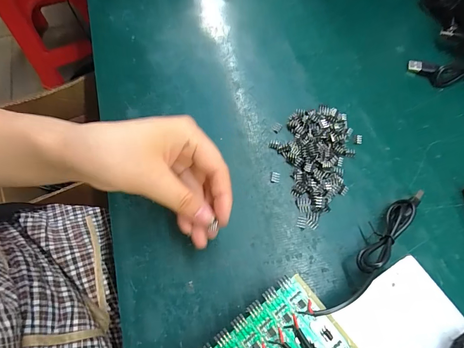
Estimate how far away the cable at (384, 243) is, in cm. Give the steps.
Endpoints: (421, 189), (318, 316)
Physical size ≈ 12.7 cm
Size in pixels = sqrt((421 - 318)^2 + (316 - 189)^2) = 164 px
Focal length ≈ 290 px
Depth = focal length * physical size / size in pixels = 290 * 12.7 / 164 = 22.5 cm
